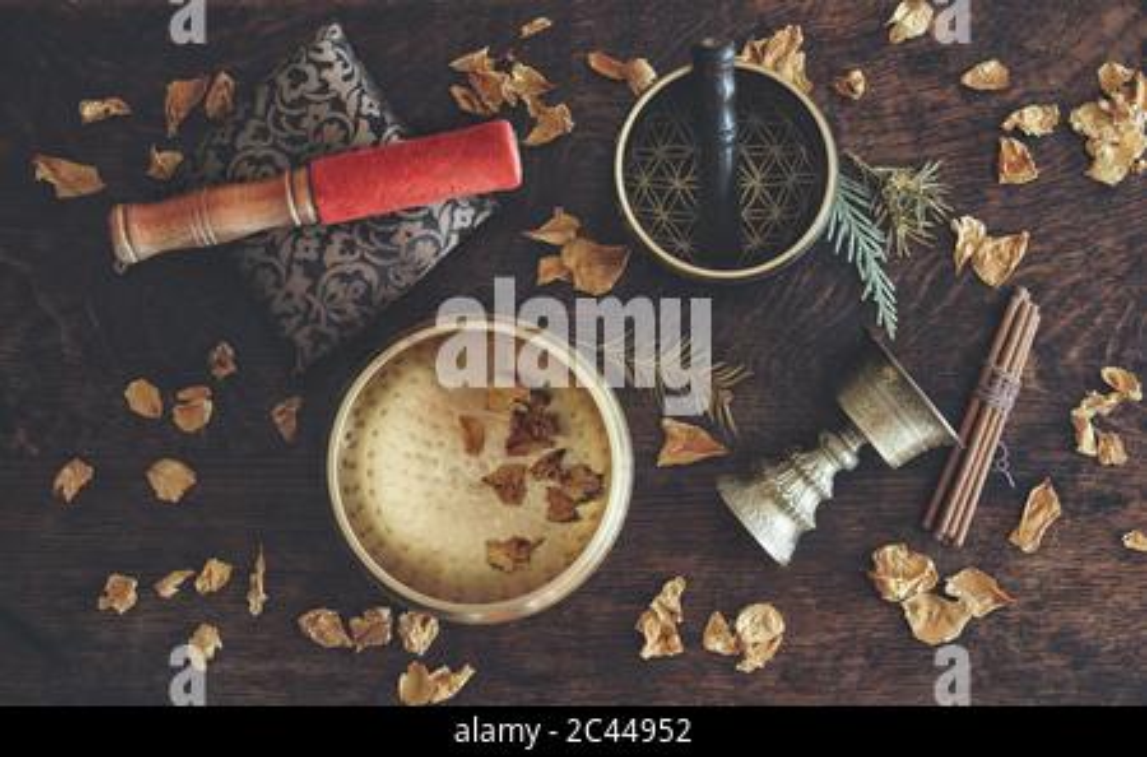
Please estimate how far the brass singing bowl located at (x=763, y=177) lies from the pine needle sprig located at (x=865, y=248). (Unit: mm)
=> 57
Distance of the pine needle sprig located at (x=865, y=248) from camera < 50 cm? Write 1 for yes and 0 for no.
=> 0
